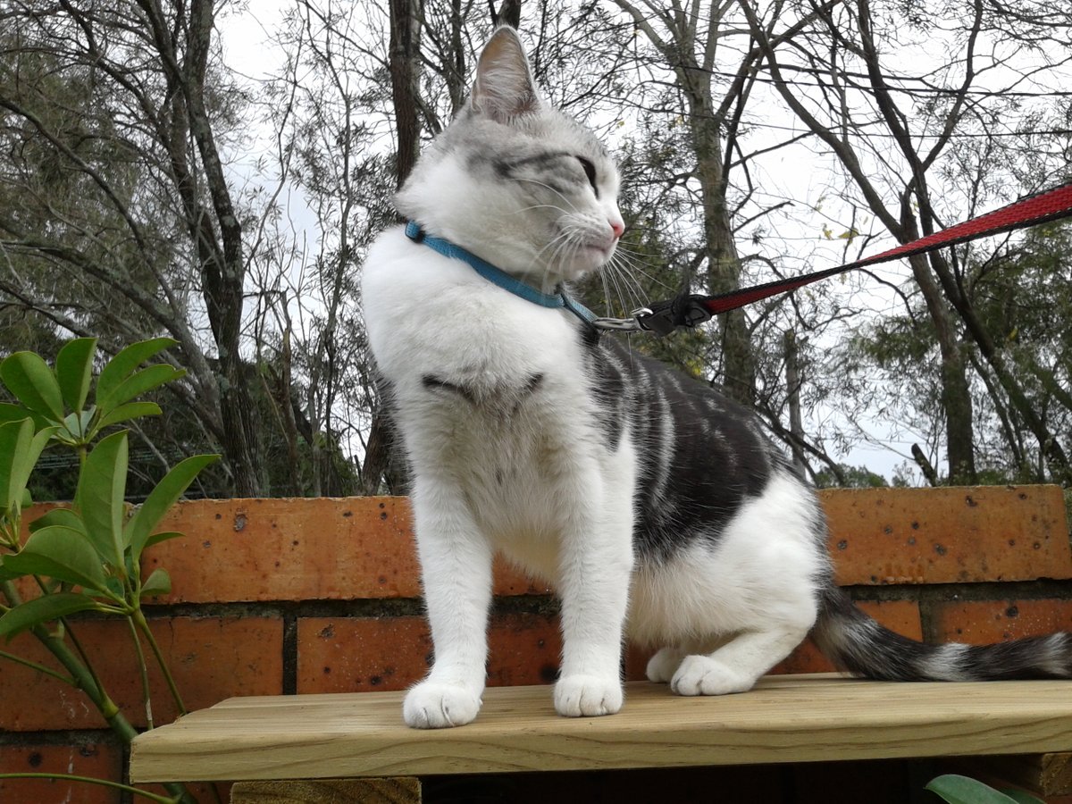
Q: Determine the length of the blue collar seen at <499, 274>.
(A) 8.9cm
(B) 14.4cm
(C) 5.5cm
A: (A)
